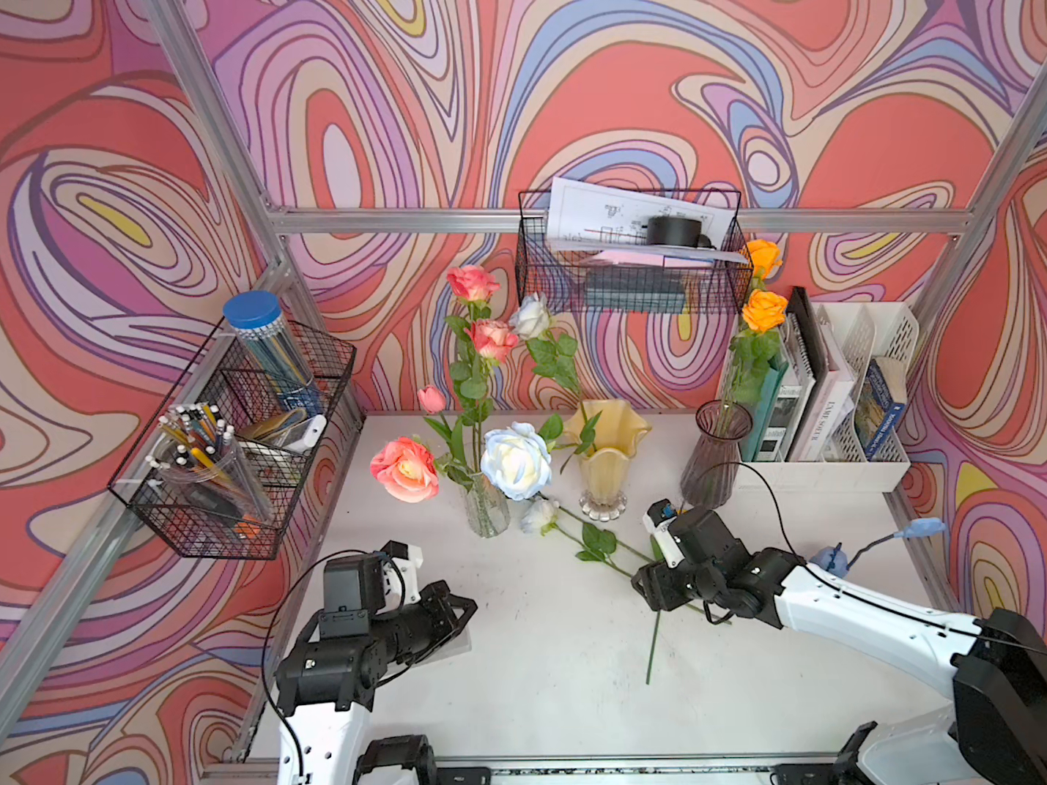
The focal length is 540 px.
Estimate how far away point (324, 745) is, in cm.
45.4
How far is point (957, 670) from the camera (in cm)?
43.9
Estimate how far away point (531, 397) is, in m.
1.241
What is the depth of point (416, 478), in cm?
59.7
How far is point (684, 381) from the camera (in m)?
1.213
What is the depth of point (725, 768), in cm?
78.5
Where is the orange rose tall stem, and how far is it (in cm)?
(764, 265), 86.9 cm
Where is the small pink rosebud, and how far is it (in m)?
(434, 400), 0.821 m
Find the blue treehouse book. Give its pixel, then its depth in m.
(879, 410), 1.024 m
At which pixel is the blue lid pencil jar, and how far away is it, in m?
(259, 320), 0.703 m
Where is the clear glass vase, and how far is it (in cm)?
(488, 510), 97.8 cm
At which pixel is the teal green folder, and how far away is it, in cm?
(762, 407), 92.0 cm
